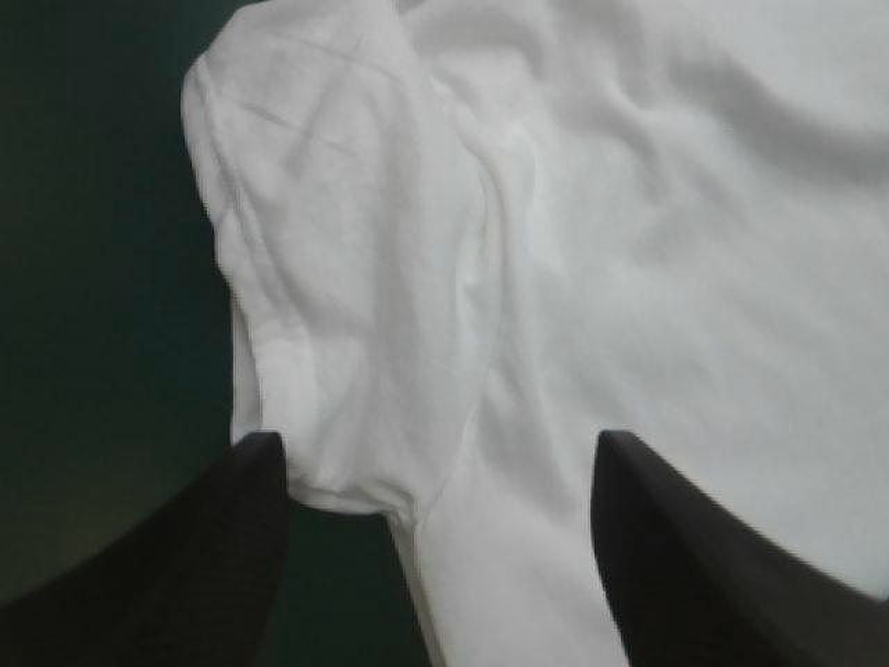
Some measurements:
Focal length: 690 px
Query: what correction lines the end effector up with the T-shirt located at (520,228)? horizontal and vertical
In centimetres, please.
Result: Lining the jaws up with the T-shirt located at (520,228) requires a translation of 2.8 cm to the right and 1.0 cm up.
Query: Please give the three-axis offset from the jaws to the sleeve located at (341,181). In centimetres, please.
Result: Getting the fingertips onto the sleeve requires moving 3.2 cm to the left, 3.0 cm up and 11.7 cm forward.
Query: What is the depth value of the T-shirt located at (520,228)? In centimetres, please.
Result: The range from the camera to the T-shirt located at (520,228) is 24.1 cm.
